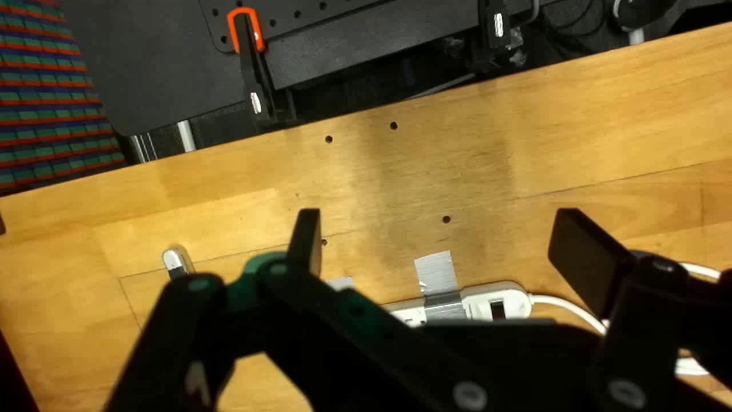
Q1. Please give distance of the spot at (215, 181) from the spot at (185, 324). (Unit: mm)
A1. Around 498 mm, point to point.

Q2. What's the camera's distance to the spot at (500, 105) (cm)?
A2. 49.2 cm.

